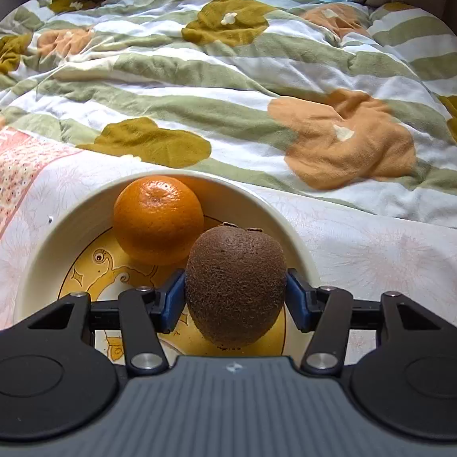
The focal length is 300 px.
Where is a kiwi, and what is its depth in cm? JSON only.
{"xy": [236, 268], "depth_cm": 11.8}
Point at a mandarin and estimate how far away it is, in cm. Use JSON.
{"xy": [159, 219], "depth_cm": 17.2}
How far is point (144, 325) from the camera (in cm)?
7.5
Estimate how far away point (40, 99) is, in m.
0.703
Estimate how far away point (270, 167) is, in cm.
47.1
